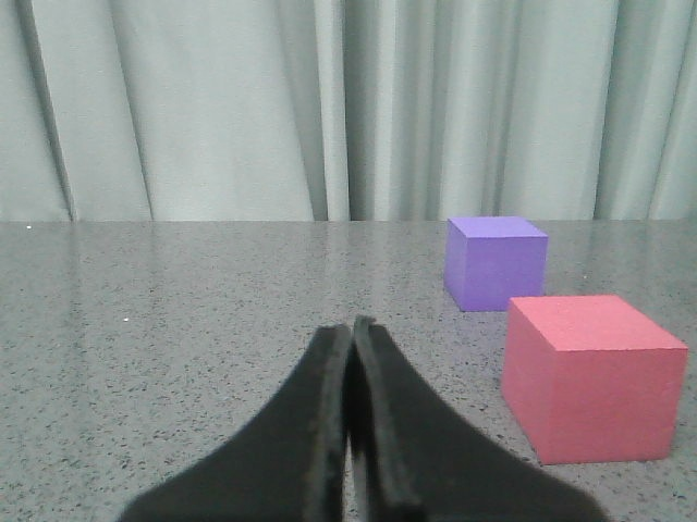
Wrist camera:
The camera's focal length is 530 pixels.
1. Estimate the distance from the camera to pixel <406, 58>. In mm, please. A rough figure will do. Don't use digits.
six hundred thirty-four millimetres
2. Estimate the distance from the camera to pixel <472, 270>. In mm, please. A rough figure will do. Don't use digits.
three hundred ninety-eight millimetres
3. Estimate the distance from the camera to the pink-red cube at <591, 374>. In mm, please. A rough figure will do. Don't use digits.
two hundred thirty-six millimetres
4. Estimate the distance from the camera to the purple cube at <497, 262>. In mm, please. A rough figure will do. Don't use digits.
three hundred ninety-six millimetres
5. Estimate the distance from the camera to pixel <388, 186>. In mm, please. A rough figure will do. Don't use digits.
six hundred sixty-six millimetres
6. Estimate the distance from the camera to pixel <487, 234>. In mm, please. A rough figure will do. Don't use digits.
three hundred ninety-six millimetres
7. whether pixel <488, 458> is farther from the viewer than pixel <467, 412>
no
